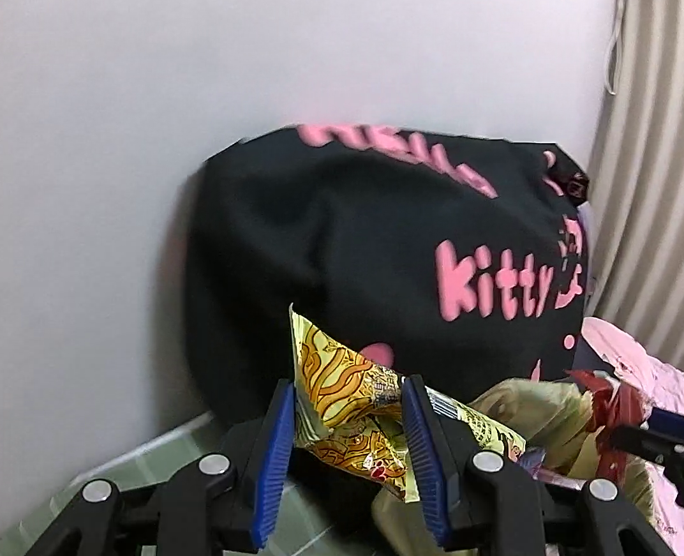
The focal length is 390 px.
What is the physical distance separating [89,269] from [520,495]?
0.247 metres

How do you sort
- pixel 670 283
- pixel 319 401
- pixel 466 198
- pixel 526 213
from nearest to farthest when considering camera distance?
1. pixel 319 401
2. pixel 466 198
3. pixel 526 213
4. pixel 670 283

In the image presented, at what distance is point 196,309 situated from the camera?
25.0 cm

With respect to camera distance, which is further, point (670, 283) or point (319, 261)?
point (670, 283)

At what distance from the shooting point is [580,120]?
112.7 centimetres

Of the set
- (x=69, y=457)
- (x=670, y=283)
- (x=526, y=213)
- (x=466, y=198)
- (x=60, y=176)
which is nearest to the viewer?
(x=60, y=176)

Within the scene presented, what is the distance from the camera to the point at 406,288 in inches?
11.43

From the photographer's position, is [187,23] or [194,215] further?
[194,215]

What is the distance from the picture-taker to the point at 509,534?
0.050 m

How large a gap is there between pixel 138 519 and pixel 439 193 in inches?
12.93

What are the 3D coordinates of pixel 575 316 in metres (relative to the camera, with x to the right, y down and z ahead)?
(0.580, 0.090, 0.848)

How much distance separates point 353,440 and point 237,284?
15.0cm

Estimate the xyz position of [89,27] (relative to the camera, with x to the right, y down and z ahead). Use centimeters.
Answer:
(-13.8, -13.9, 14.8)

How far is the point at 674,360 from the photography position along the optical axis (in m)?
1.465

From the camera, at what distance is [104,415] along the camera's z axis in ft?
0.812

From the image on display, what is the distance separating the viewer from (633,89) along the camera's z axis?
1334mm

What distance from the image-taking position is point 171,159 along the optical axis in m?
0.224

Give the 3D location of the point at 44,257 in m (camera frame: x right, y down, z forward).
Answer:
(-0.175, -0.015, 0.182)

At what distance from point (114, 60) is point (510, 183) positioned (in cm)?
49.0

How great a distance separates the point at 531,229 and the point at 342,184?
0.943ft

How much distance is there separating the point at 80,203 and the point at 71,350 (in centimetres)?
9.9

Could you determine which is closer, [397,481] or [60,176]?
[397,481]

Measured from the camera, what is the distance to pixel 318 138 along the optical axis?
278mm
